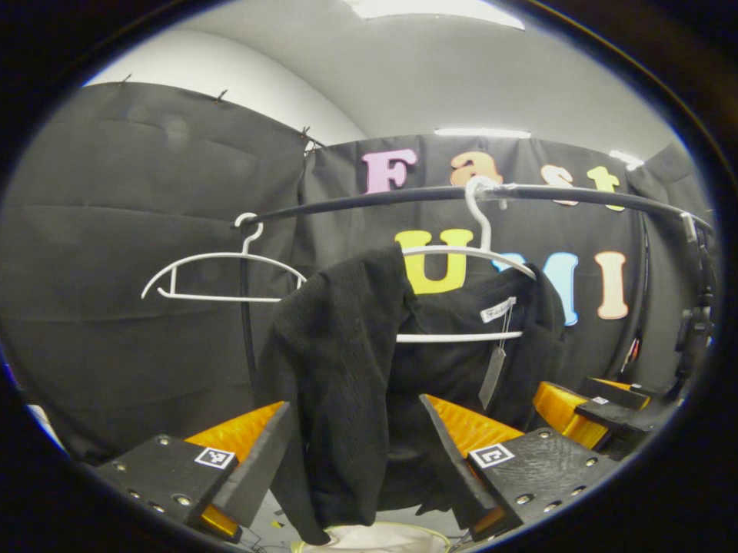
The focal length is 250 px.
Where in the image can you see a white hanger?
(485, 240)

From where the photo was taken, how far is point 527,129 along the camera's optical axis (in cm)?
196.0

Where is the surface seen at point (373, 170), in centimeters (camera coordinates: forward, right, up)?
(116.8, 3.0, 62.9)

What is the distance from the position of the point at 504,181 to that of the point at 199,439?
4.027ft

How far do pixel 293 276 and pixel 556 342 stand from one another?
111.9 cm

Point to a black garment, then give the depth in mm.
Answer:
[337, 361], 176 mm

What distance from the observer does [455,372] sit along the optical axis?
271 mm

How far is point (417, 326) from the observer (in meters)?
0.237

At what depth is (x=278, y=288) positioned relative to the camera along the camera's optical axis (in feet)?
3.711

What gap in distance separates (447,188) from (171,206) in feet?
3.191

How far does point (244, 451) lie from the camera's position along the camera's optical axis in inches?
2.85

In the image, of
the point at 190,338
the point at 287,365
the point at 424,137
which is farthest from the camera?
the point at 424,137

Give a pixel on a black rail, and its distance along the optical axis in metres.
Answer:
[399,198], 0.297 metres

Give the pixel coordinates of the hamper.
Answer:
(383, 538)

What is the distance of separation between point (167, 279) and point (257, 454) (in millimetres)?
931

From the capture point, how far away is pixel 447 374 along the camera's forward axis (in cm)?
26.8

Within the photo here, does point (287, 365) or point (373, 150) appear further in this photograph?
point (373, 150)

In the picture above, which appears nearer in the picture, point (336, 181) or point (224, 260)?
point (224, 260)

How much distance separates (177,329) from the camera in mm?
706

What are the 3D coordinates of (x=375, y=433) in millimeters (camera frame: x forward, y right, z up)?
(169, 8, -152)

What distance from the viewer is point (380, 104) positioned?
83.21 inches
